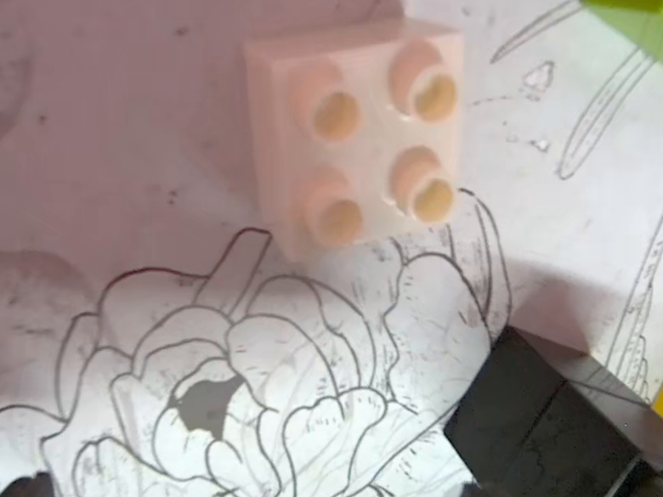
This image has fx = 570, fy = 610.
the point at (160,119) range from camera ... 9.7cm
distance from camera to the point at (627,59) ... 12.8cm
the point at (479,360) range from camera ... 15.1cm
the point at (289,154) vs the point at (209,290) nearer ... the point at (289,154)
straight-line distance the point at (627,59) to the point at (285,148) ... 8.5cm
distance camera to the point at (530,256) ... 14.2cm
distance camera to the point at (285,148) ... 8.6cm
